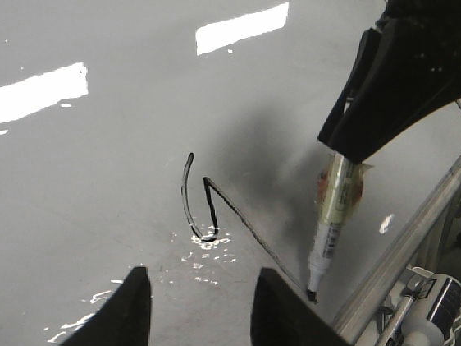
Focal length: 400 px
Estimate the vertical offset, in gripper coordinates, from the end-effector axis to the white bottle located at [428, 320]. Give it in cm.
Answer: 21.6cm down
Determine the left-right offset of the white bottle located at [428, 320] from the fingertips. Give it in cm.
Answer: 24.1cm to the right
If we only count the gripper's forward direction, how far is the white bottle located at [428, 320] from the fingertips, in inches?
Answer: 9.8in
